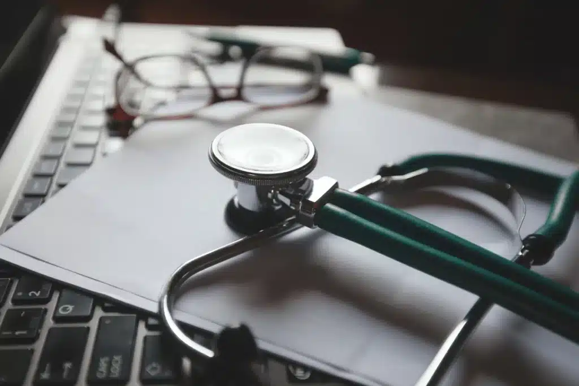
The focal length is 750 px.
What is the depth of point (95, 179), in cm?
36.2
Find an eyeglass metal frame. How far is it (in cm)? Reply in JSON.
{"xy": [212, 99], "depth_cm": 44.5}
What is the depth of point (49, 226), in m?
0.333
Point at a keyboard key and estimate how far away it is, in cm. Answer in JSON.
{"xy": [31, 291], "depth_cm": 30.7}
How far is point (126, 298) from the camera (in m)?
0.307
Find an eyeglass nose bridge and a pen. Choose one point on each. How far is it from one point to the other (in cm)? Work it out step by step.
Eyeglass nose bridge: at (225, 94), depth ≈ 45.4 cm
Pen: at (326, 58), depth ≈ 48.9 cm
Offset across the image ≈ 6.9 cm
Depth offset = 48.9 − 45.4 = 3.5 cm
Straight-line distance = √(offset across the image² + depth offset²) = √(6.9² + 3.5²) = 7.7 cm
